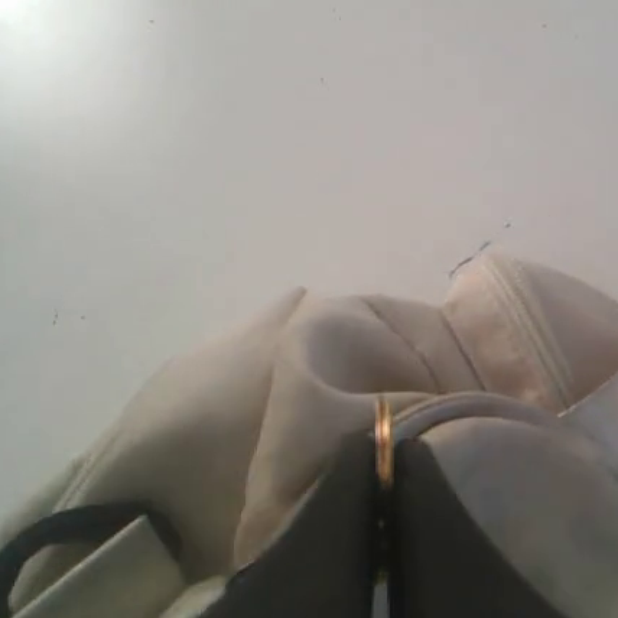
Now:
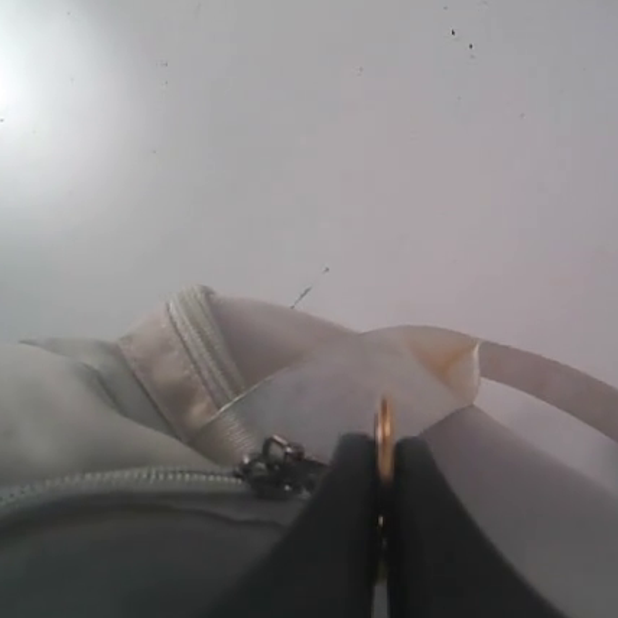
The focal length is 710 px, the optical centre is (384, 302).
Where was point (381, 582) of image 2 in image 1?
on the gripper
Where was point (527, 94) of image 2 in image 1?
out of view
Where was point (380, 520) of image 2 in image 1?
on the gripper
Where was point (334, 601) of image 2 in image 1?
on the gripper
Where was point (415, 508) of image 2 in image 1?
on the gripper
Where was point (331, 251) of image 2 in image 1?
[513, 205]
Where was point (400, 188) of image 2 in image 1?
[586, 152]
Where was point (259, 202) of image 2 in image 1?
[435, 145]
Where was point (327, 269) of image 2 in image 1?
[508, 221]
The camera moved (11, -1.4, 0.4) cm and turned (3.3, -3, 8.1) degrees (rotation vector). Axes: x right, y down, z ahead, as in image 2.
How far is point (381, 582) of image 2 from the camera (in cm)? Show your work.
Same point in image 1: it moves with the camera, so can't triangulate
Depth ≈ 10.4 cm
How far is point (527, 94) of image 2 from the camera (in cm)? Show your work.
Same point in image 1: out of view, so can't triangulate
Depth ≈ 38.7 cm
